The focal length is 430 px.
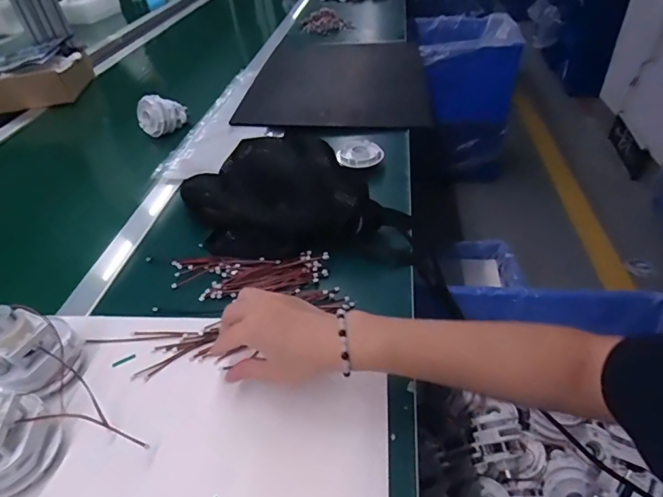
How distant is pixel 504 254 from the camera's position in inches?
45.99

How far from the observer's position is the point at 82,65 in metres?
1.03

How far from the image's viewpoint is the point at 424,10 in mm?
2151

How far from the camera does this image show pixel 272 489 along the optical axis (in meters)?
0.33

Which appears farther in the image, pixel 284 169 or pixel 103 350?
pixel 284 169

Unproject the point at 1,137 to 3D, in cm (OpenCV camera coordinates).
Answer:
(-74.6, -25.0, 98.0)

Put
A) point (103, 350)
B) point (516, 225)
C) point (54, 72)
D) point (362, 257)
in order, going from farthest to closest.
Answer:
point (516, 225) → point (54, 72) → point (362, 257) → point (103, 350)

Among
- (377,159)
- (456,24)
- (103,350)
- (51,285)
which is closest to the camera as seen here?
(103,350)

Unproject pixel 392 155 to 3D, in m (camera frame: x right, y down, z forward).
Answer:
(0.102, -0.156, 0.726)

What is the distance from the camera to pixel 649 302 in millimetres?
655

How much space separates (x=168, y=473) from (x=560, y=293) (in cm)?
60.3

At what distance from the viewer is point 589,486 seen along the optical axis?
562 mm

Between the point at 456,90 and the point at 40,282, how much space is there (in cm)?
150.9

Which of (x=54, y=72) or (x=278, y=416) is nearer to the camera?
(x=278, y=416)

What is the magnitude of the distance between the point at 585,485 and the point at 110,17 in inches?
79.59

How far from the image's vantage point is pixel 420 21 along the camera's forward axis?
1864mm

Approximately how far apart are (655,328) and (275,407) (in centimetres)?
58.7

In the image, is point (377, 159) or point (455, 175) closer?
point (377, 159)

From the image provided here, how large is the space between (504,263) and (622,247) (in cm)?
99.5

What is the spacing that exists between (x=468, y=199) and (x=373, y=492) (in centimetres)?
177.1

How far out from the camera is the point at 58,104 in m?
0.98

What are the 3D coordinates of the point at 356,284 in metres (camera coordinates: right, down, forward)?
(0.029, 0.041, 0.502)

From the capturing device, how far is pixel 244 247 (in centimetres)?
50.9
